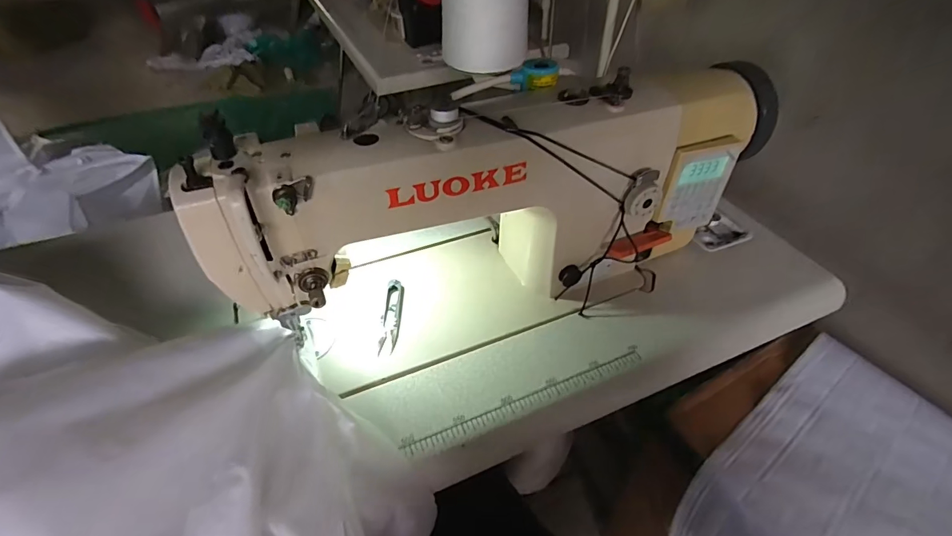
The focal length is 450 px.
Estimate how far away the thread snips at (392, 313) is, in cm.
51.2
